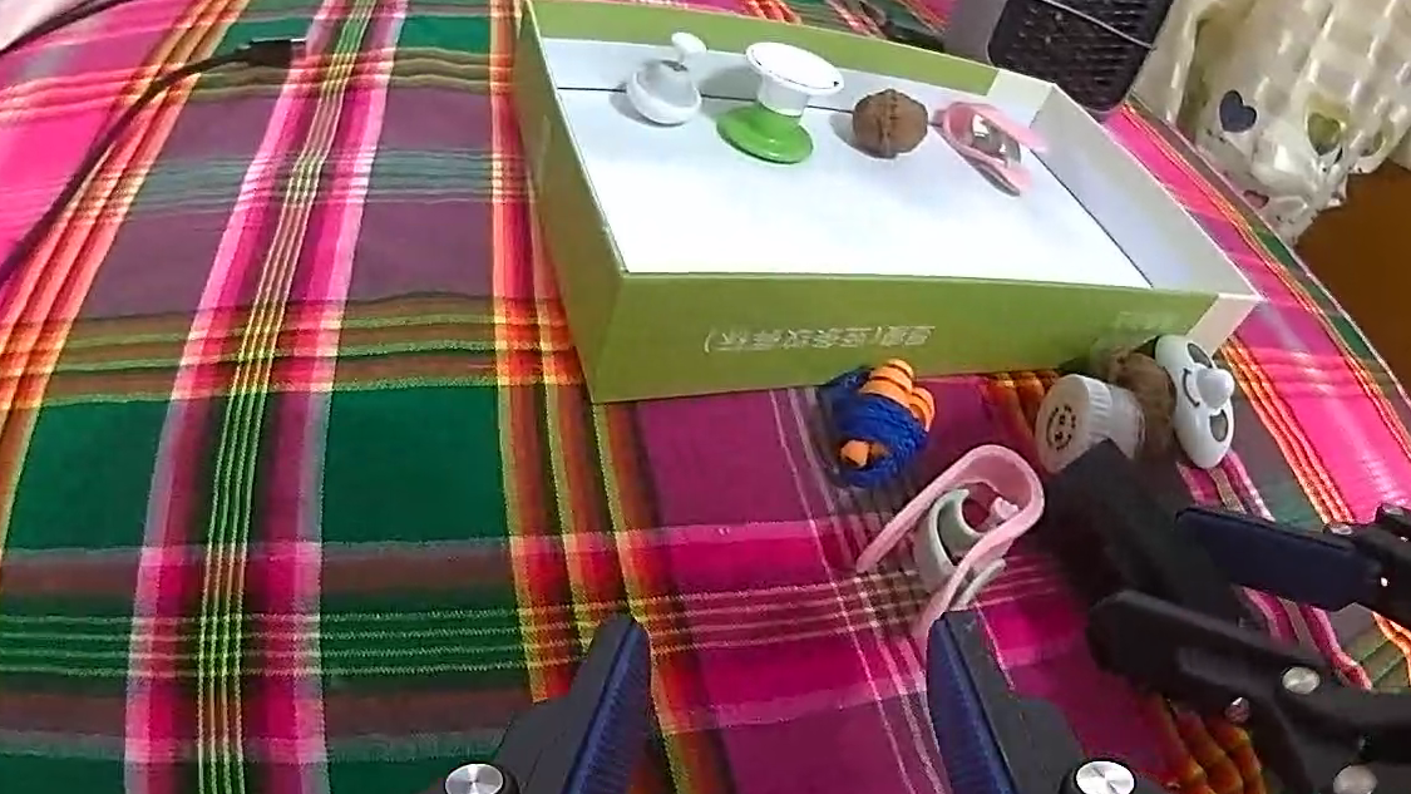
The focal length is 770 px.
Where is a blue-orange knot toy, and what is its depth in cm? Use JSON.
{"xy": [883, 413], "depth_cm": 16.8}
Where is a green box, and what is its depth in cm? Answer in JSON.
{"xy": [868, 276], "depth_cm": 16.1}
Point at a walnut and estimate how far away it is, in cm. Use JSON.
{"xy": [889, 124], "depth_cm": 26.1}
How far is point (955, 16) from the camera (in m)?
0.353
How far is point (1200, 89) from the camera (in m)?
0.728
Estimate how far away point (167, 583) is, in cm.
10.5
